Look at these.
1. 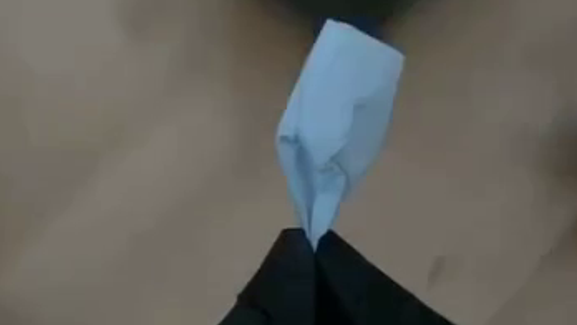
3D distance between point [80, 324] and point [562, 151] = 28.7 centimetres
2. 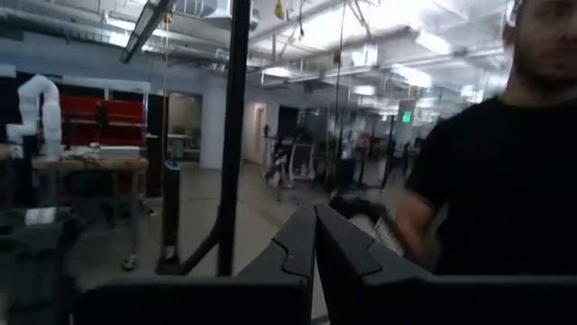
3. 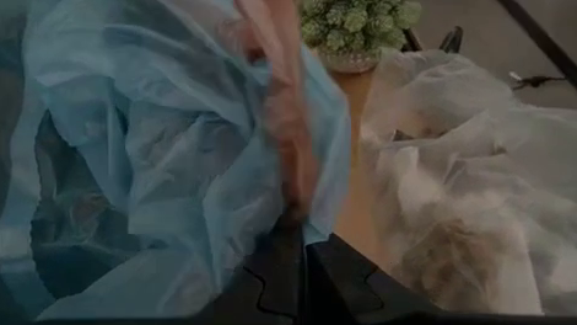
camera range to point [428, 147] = 34.2 centimetres
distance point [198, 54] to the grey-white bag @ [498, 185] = 27.6 centimetres
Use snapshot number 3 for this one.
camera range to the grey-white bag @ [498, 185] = 31.1 centimetres
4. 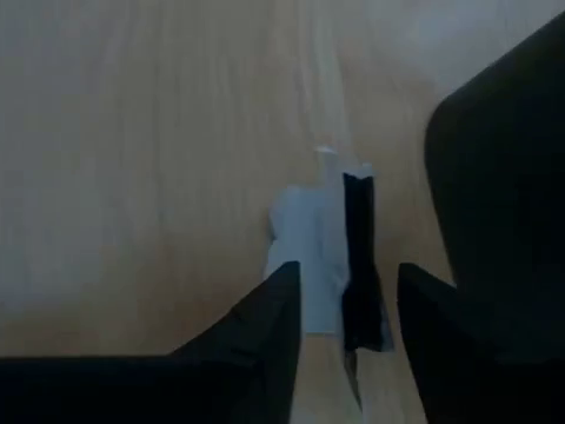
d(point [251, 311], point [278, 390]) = 1.6 centimetres
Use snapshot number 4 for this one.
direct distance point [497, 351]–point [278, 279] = 4.9 centimetres
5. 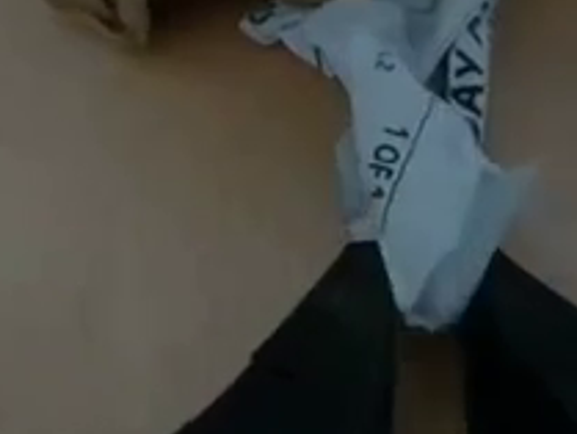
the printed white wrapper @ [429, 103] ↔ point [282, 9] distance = 3.3 centimetres
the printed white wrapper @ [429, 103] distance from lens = 9.9 centimetres
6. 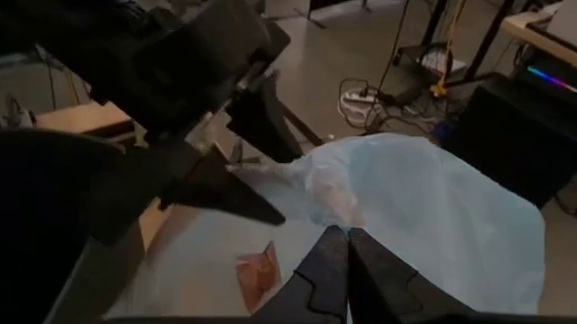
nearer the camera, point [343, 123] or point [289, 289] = Point [289, 289]
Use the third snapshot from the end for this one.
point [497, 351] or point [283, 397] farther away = Point [283, 397]
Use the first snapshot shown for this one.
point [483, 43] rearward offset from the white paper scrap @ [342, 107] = 21.4 centimetres
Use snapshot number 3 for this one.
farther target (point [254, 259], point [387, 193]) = Point [387, 193]
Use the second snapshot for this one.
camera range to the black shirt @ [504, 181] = 55.6 centimetres
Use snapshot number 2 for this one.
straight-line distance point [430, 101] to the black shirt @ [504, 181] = 475.0 centimetres
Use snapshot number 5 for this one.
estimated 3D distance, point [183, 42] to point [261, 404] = 7.8 centimetres
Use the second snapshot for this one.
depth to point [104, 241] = 276.0 centimetres
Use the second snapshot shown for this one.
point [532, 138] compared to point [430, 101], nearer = Point [532, 138]
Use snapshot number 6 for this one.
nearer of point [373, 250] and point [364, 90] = Point [373, 250]
